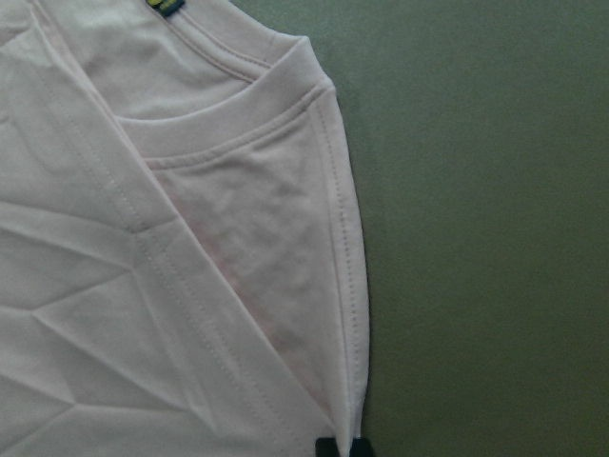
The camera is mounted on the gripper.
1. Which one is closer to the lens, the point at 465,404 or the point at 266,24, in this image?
the point at 465,404
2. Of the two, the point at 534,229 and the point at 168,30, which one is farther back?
the point at 168,30
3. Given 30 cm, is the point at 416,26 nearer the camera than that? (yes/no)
yes
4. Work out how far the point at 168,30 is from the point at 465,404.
18.2 cm
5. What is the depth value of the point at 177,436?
15.8 cm
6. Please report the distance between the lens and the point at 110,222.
17.3 cm
